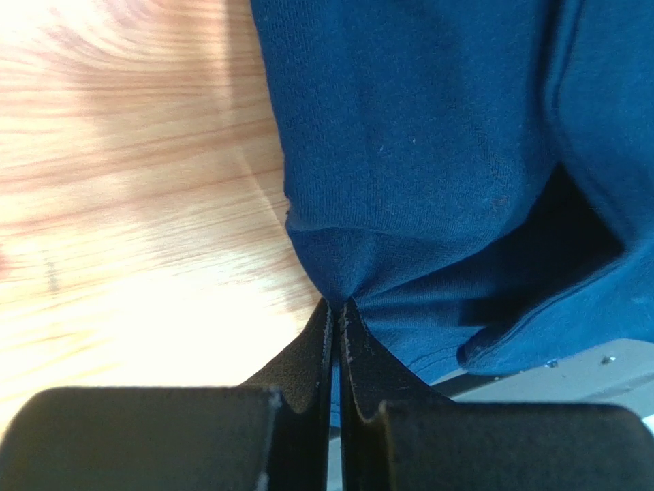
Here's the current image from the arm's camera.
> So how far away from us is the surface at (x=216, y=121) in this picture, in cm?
roughly 10.6 cm
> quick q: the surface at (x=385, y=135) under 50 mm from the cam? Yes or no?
no
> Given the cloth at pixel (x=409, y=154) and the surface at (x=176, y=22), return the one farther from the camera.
the cloth at pixel (x=409, y=154)
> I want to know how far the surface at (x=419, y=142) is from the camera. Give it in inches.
roughly 4.7 in
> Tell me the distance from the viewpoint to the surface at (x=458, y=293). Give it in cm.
roughly 14.9 cm
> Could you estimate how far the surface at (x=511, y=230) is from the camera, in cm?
roughly 14.4 cm
